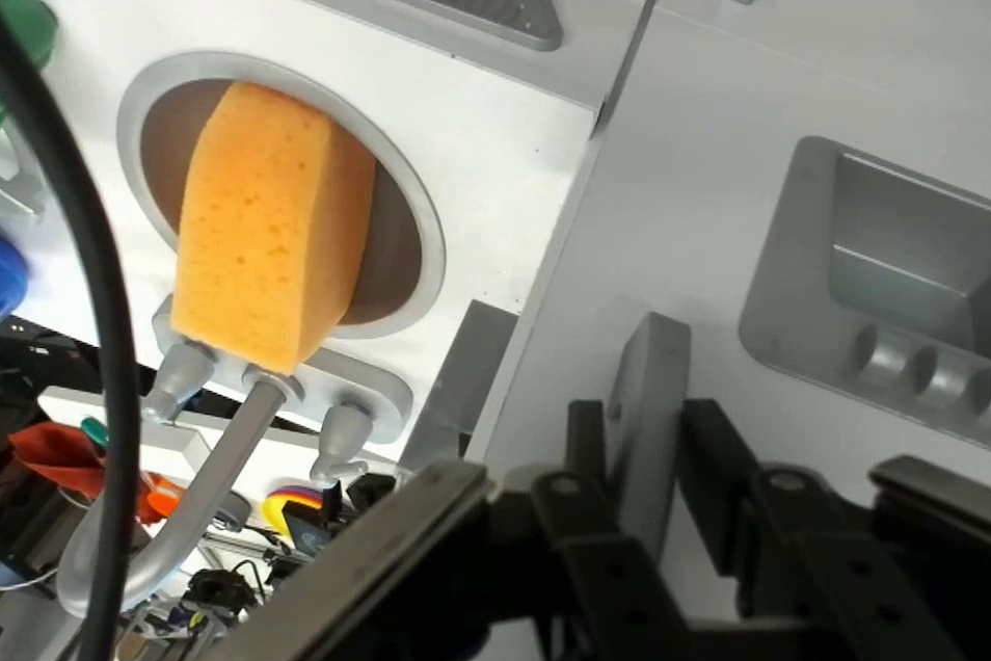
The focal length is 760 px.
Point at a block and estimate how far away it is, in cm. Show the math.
Pixel: (256, 229)
Edge pixels: (243, 360), (301, 100)
Apparent size = √((301 - 243)² + (360 - 100)²) = 266 px
Real size ≈ 11.4 cm
Distance from the camera = focal length · real size / apparent size = 760 · 11.4 / 266 = 32.6 cm
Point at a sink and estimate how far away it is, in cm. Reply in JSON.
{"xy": [434, 261], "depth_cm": 35.3}
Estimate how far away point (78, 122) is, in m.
0.356
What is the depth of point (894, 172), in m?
0.289
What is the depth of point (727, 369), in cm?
21.4
